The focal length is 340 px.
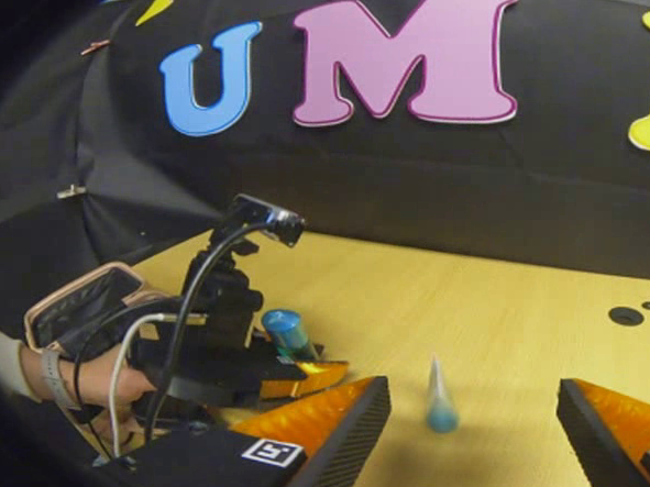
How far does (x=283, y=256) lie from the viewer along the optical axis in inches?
28.35

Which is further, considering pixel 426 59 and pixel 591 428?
pixel 426 59

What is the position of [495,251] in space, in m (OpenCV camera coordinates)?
(0.296, 0.013, 0.527)

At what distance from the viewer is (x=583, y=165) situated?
1.153 ft

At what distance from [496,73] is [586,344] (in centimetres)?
43.9

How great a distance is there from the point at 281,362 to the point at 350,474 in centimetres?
21.1

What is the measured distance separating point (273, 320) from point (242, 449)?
228 millimetres

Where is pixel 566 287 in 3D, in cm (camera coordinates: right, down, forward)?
(36.6, 7.5, 40.9)

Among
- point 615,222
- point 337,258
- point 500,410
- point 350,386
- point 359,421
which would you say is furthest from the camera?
point 337,258

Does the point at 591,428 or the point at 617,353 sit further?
the point at 617,353

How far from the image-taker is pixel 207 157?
0.761m

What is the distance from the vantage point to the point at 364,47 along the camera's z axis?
44.7 cm

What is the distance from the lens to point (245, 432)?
3.74 inches

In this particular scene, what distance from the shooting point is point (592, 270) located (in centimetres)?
42.9

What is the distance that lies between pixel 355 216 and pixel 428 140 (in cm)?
24.1

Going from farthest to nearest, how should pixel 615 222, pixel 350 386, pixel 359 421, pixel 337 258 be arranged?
1. pixel 337 258
2. pixel 615 222
3. pixel 350 386
4. pixel 359 421

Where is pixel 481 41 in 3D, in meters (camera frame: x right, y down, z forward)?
(0.168, -0.330, 0.342)

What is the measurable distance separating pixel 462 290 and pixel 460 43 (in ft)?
1.416

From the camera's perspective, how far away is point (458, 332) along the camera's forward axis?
1.282 ft

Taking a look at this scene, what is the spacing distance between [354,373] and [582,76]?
53.0 centimetres

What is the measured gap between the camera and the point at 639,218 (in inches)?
12.91

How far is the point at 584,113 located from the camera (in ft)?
1.022
